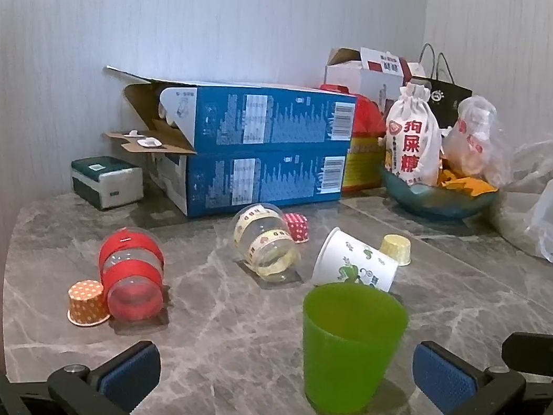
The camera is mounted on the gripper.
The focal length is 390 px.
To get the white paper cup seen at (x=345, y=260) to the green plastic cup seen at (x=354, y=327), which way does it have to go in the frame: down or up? down
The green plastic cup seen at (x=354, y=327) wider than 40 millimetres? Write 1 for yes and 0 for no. 1
